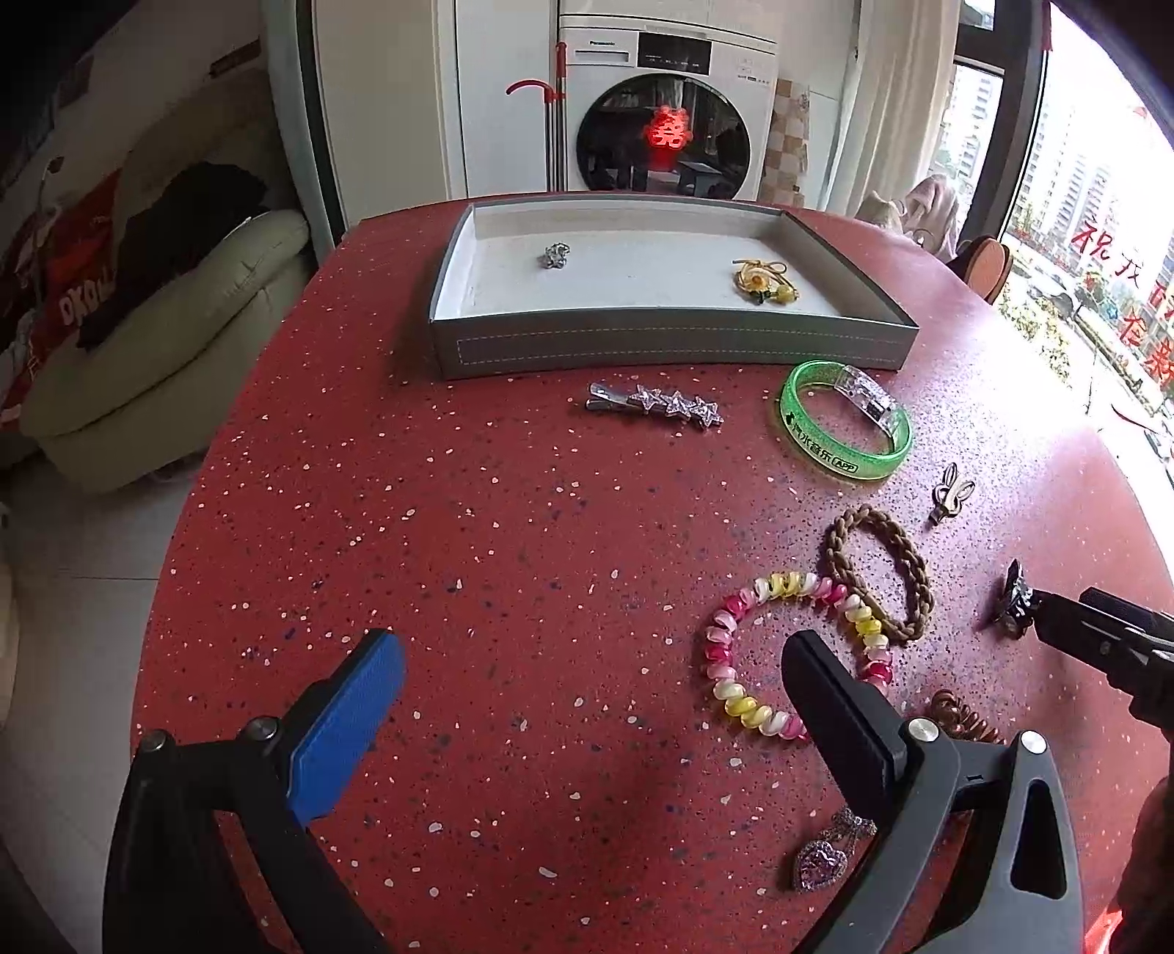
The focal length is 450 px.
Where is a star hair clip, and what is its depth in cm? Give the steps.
Position in the image: (646, 402)
Edge pixels: (589, 393), (720, 414)
Size in pixels = √((720 - 589)² + (414 - 393)²) = 133 px
Physical size ≈ 6.1 cm
Depth = focal length · physical size / size in pixels = 450 · 6.1 / 133 = 20.6 cm
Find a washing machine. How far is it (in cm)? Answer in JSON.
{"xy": [690, 140], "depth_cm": 92.9}
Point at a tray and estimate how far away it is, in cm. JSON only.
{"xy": [646, 289], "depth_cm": 27.0}
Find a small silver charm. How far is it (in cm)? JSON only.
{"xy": [556, 253], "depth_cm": 28.6}
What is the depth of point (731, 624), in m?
0.139
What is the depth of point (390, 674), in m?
0.099
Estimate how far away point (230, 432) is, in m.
0.204
